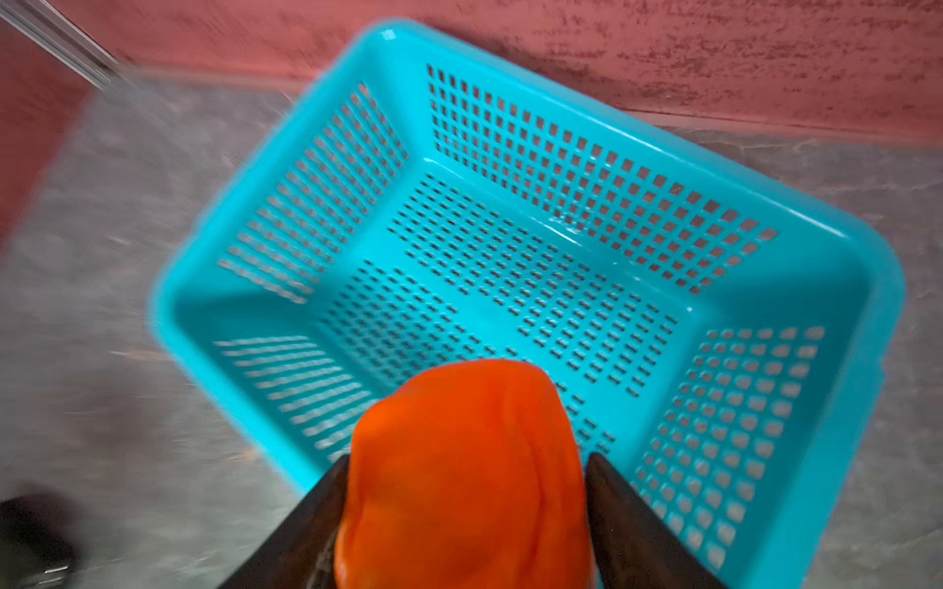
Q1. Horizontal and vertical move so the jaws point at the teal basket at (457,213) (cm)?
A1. 1.1 centimeters left / 0.6 centimeters up

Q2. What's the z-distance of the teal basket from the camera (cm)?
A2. Approx. 32.2 centimeters

